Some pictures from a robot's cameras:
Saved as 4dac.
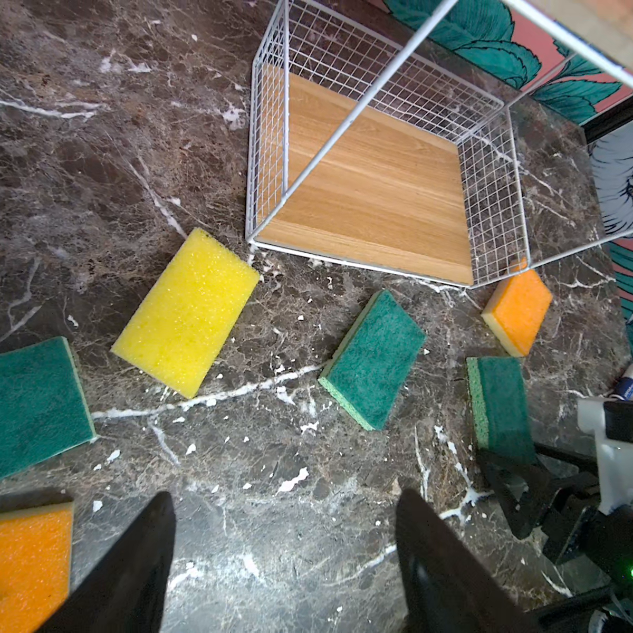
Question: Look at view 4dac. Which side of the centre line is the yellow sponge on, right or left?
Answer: left

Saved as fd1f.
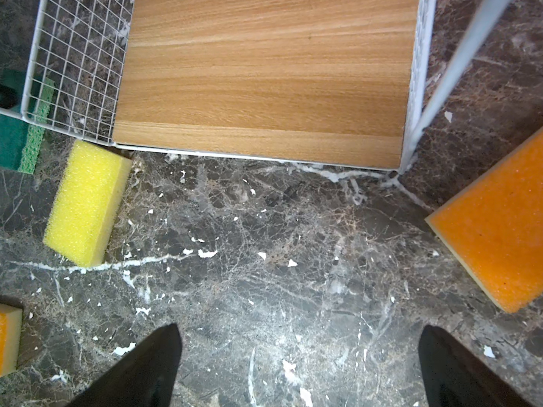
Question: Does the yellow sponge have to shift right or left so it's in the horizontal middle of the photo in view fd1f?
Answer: right

